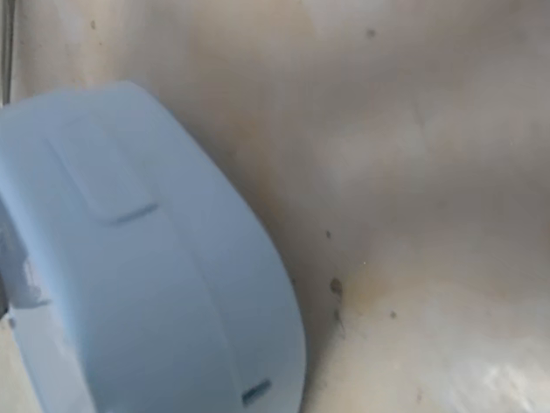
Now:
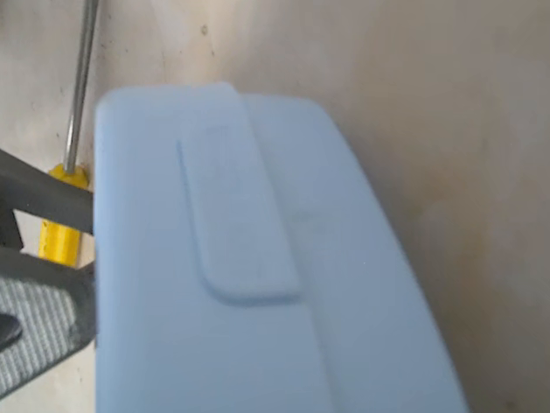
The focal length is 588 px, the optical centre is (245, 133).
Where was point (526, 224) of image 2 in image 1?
[289, 151]
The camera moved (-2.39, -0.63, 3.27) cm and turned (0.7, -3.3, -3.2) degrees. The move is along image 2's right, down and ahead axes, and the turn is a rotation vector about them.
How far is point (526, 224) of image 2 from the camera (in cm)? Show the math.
Same point in image 1: (289, 151)
Lens distortion: small, but non-square pixels can throw off triangulation
Depth by eye: about 8.1 cm
